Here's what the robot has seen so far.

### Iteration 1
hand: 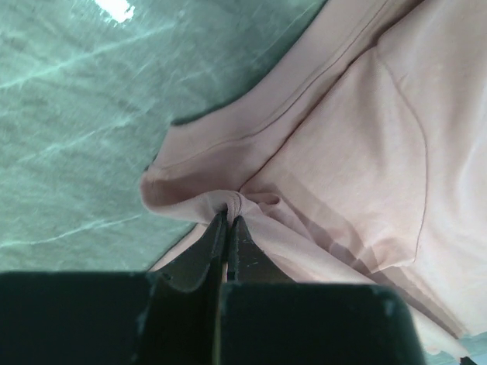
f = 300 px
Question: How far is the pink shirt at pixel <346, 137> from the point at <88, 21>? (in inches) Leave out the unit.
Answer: 6

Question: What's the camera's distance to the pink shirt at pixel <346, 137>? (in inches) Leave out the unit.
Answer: 7

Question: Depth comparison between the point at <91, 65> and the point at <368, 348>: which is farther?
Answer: point at <91, 65>


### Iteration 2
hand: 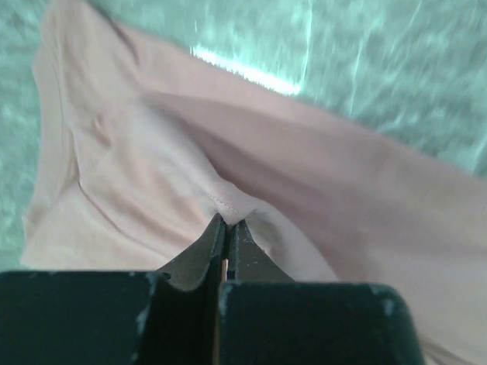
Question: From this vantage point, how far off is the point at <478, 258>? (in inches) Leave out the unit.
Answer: 8

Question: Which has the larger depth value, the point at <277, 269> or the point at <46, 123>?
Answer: point at <46, 123>

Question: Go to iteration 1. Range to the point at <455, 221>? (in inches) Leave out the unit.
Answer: 10

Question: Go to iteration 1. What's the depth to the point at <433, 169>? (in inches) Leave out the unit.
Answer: 8

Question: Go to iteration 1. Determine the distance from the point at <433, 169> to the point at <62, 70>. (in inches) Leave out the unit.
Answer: 9

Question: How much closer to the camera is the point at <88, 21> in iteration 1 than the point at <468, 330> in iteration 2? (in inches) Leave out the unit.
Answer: 3

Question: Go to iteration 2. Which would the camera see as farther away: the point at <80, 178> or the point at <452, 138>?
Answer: point at <80, 178>

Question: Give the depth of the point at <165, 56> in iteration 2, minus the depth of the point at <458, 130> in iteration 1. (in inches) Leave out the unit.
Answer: 1

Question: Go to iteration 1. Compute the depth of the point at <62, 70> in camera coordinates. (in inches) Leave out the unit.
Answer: 5

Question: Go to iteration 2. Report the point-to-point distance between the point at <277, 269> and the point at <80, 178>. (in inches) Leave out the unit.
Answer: 8

